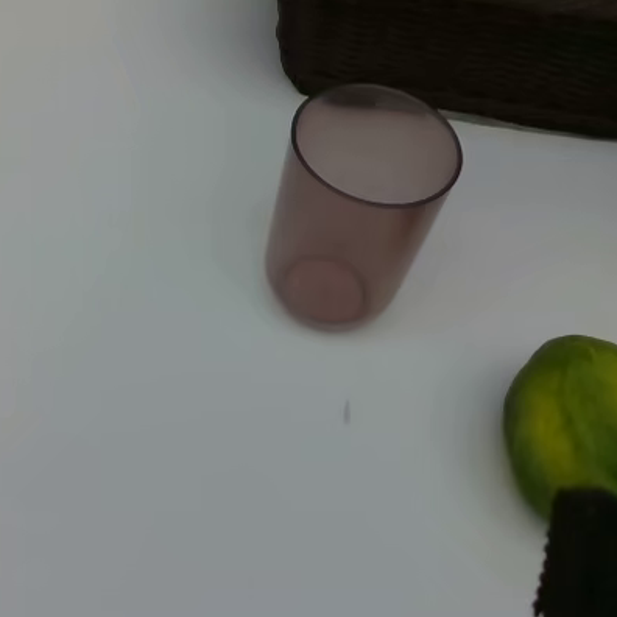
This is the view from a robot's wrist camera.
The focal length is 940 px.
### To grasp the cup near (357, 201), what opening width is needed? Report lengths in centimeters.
6.3

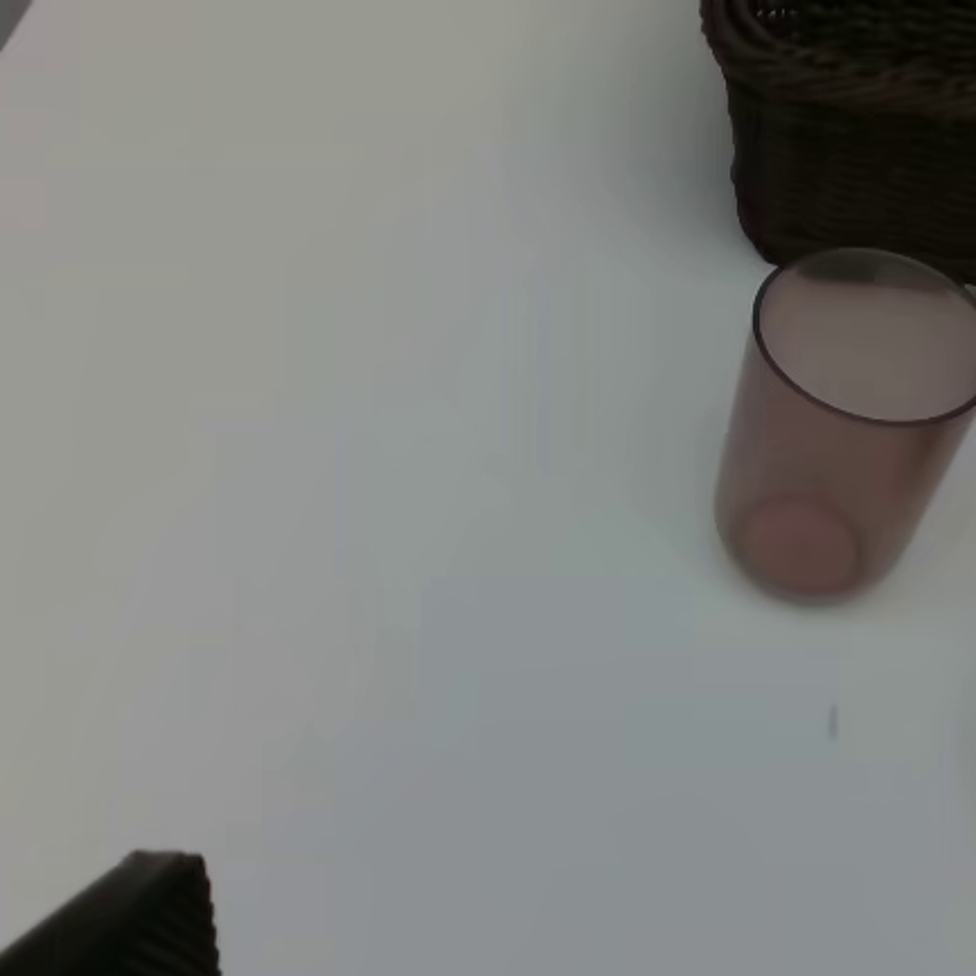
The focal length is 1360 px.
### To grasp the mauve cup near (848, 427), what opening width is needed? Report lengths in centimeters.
6.5

